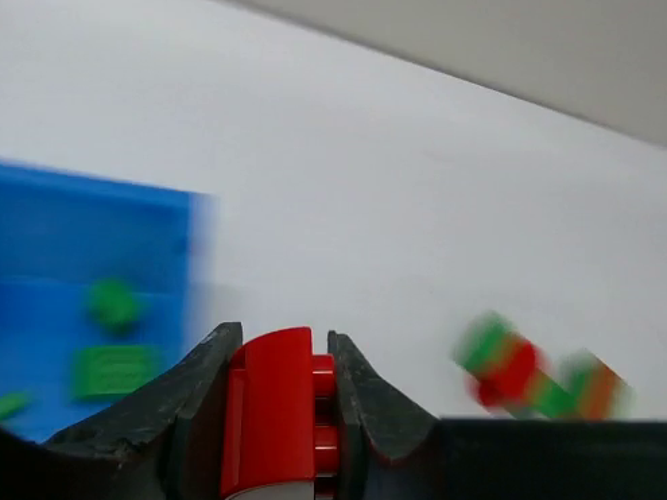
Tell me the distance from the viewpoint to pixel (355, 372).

107 mm or so.

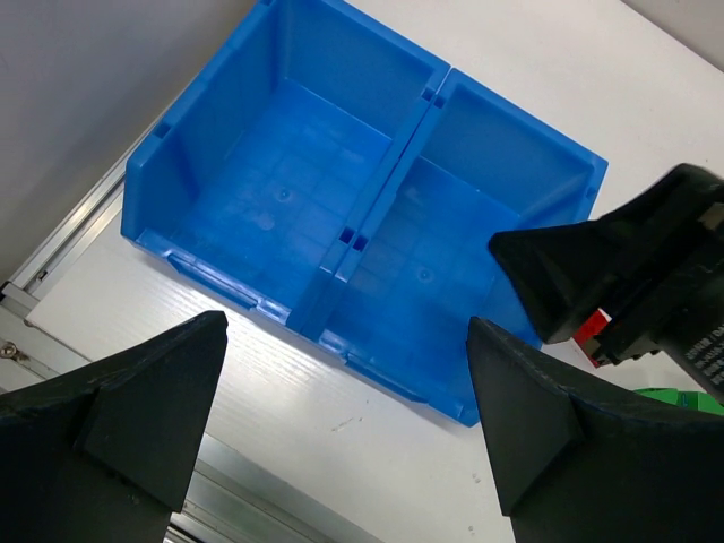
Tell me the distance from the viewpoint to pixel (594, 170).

357 mm or so.

